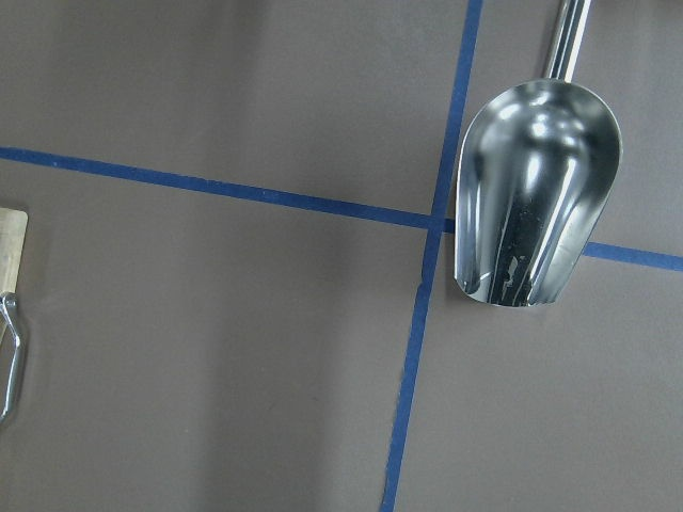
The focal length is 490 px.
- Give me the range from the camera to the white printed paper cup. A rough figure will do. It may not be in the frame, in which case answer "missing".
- missing
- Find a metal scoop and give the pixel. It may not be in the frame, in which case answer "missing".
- 534,191
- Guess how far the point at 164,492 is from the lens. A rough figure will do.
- The range from the camera to the point at 164,492 is 36 cm.
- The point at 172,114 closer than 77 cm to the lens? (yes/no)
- yes
